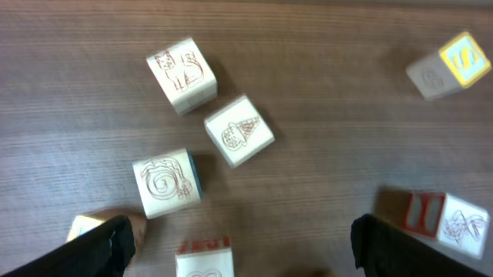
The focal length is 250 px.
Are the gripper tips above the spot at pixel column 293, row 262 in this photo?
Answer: Yes
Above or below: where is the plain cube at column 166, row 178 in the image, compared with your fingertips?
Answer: Above
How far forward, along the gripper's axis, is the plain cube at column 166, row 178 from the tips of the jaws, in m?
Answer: 0.042 m
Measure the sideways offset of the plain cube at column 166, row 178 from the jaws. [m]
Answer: Left 0.043 m
